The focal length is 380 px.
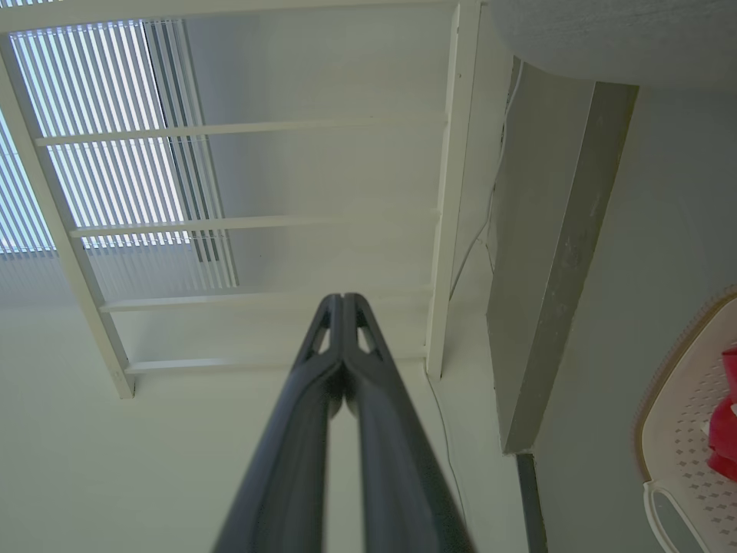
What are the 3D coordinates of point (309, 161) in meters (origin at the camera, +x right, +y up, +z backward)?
(-0.141, 0.277, -0.901)

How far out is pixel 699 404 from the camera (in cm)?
41.9

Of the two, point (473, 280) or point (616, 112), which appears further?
point (473, 280)

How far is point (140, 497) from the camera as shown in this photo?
0.856 meters

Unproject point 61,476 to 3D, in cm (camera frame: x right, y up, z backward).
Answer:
(-77.4, -50.9, -85.8)

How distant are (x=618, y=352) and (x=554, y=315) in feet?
0.432

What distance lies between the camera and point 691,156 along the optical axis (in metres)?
0.503

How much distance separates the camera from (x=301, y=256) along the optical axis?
3.370 ft

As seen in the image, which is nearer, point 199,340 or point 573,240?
point 573,240

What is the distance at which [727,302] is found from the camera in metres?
0.344

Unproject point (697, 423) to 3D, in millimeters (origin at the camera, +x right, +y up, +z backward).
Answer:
(362, -162, -433)

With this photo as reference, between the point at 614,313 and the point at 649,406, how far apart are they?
0.897 ft

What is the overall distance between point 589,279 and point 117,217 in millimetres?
968

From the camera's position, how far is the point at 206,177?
77.3 cm

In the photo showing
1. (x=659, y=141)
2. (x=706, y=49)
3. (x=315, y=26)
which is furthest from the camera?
(x=315, y=26)

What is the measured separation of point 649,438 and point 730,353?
0.136 m

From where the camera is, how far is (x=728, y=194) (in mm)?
461

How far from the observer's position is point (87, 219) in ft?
2.523

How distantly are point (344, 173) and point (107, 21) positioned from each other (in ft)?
1.795

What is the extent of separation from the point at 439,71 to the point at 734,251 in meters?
0.626

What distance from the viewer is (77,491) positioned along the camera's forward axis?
84.9 centimetres

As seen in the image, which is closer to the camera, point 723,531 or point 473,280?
point 723,531

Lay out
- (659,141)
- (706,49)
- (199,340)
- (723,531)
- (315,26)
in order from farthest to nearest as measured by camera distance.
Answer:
(199,340), (315,26), (659,141), (723,531), (706,49)
